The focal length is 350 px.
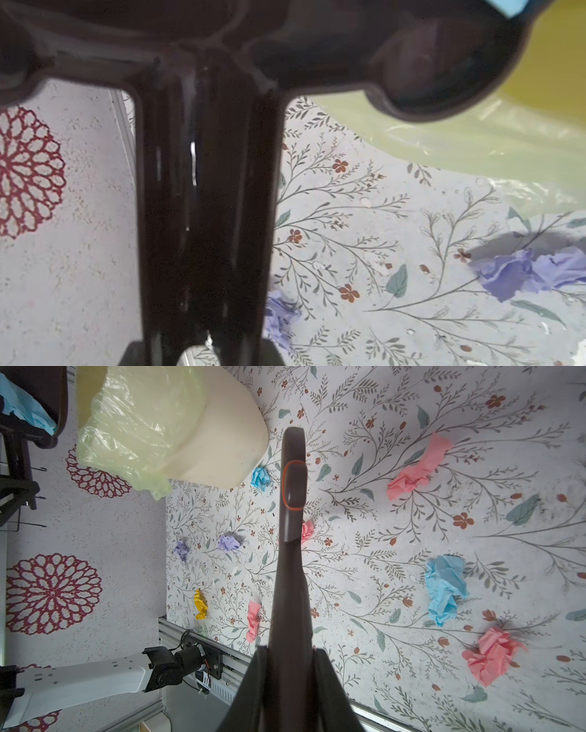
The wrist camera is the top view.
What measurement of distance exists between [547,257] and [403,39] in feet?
1.06

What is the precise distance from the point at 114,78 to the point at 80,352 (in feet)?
1.53

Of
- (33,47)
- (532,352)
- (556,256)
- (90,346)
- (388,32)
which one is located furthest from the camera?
(90,346)

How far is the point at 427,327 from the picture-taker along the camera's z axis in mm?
393

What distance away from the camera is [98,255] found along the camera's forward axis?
18.09 inches

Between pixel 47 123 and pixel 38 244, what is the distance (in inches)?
6.31

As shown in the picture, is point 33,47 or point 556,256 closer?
point 33,47

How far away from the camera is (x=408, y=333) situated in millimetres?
400

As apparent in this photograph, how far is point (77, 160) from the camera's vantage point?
45.9 cm

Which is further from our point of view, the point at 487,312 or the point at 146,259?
the point at 487,312

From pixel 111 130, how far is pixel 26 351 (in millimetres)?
319

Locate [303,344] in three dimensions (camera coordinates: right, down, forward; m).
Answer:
(0.006, 0.173, 0.437)

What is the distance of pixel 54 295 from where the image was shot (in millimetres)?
388

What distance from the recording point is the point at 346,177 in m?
0.40

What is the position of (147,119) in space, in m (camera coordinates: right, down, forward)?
(-0.029, -0.012, 0.067)

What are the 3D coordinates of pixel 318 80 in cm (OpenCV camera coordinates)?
(0.4, -2.0, 7.6)

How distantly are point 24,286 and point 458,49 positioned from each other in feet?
1.50

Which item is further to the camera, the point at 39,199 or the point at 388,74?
the point at 39,199

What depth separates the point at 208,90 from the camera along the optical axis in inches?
2.73

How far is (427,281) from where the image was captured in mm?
389

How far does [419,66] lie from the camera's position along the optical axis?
8.1 cm

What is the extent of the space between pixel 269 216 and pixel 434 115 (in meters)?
0.04

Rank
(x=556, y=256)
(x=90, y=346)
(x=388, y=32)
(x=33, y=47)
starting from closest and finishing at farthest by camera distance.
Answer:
(x=33, y=47) < (x=388, y=32) < (x=556, y=256) < (x=90, y=346)
